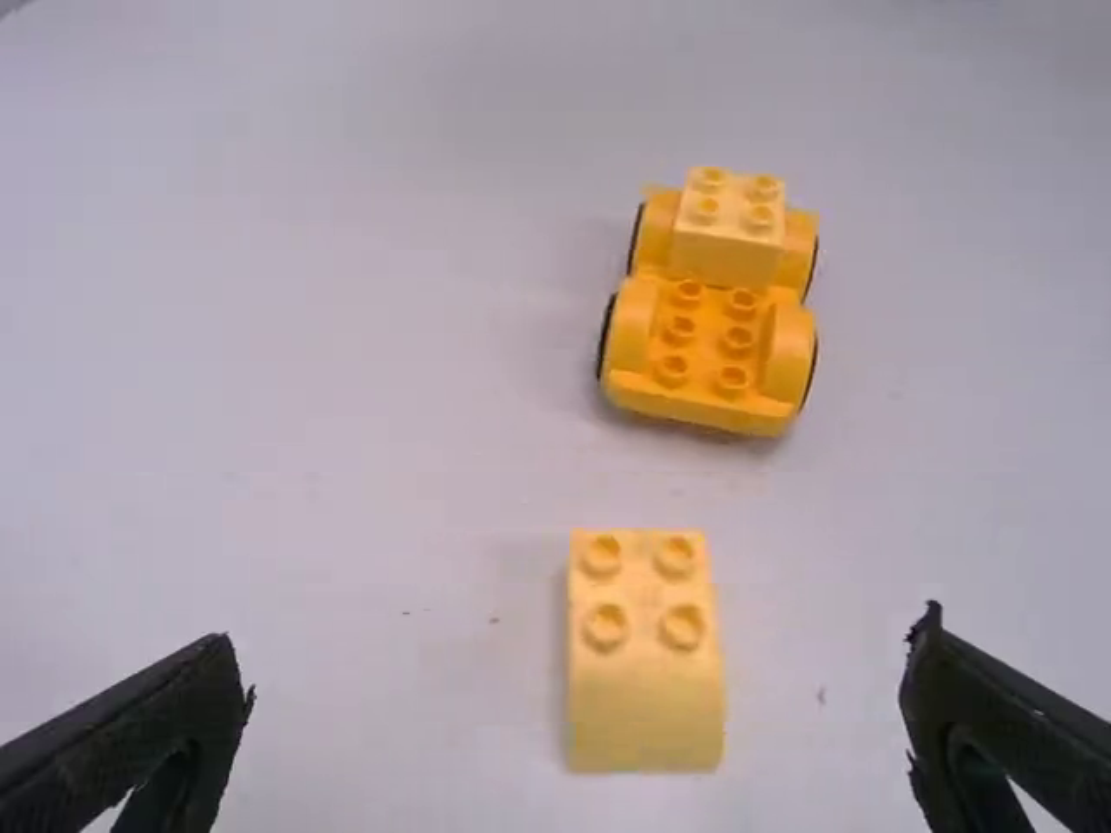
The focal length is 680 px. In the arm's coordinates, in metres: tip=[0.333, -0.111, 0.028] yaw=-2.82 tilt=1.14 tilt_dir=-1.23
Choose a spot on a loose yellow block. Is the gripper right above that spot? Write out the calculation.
Loose yellow block: pixel (643, 651)
Going straight down, the gripper lands at: (589, 775)
Gap right in the picture ≈ 0.012 m
Gap up in the picture ≈ 0.020 m
Picture right, in the arm's axes = (cos(yaw), sin(yaw)) = (cos(-2.82), sin(-2.82)) = (-0.949, -0.316)
Picture up, in the arm's axes = (-sin(yaw), cos(yaw)) = (0.316, -0.949)
Move = gap right × picture right + gap up × picture up = 0.012 × (-0.949, -0.316) + 0.020 × (0.316, -0.949) = (-0.005, -0.023) m
Goal = tip + move = (0.333, -0.111) + (-0.005, -0.023) = (0.328, -0.134) m
Length of the move = √((-0.005)² + (-0.023)²) = 0.024 m
Lined up (within 0.02 m)? 0.024 ≥ 0.02, so no
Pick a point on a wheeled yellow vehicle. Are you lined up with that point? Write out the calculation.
Wheeled yellow vehicle: pixel (716, 311)
Going straight down, the gripper lands at: (589, 775)
Gap right in the picture ≈ 0.041 m
Gap up in the picture ≈ 0.121 m
Picture right, in the arm's axes = (cos(yaw), sin(yaw)) = (cos(-2.82), sin(-2.82)) = (-0.949, -0.316)
Picture up, in the arm's axes = (-sin(yaw), cos(yaw)) = (0.316, -0.949)
Move = gap right × picture right + gap up × picture up = 0.041 × (-0.949, -0.316) + 0.121 × (0.316, -0.949) = (-0.001, -0.128) m
Goal = tip + move = (0.333, -0.111) + (-0.001, -0.128) = (0.332, -0.239) m
Length of the move = √((-0.001)² + (-0.128)²) = 0.128 m
Lined up (within 0.02 m)? 0.128 ≥ 0.02, so no
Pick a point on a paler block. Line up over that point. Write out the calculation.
Paler block: pixel (729, 235)
Going straight down, the gripper lands at: (589, 775)
Gap right in the picture ≈ 0.046 m
Gap up in the picture ≈ 0.137 m
Picture right, in the arm's axes = (cos(yaw), sin(yaw)) = (cos(-2.82), sin(-2.82)) = (-0.949, -0.316)
Picture up, in the arm's axes = (-sin(yaw), cos(yaw)) = (0.316, -0.949)
Move = gap right × picture right + gap up × picture up = 0.046 × (-0.949, -0.316) + 0.137 × (0.316, -0.949) = (0.000, -0.145) m
Goal = tip + move = (0.333, -0.111) + (0.000, -0.145) = (0.333, -0.256) m
Length of the move = √(0.000² + (-0.145)²) = 0.145 m
Lined up before the move (within 0.02 m)? 0.145 ≥ 0.02, so no
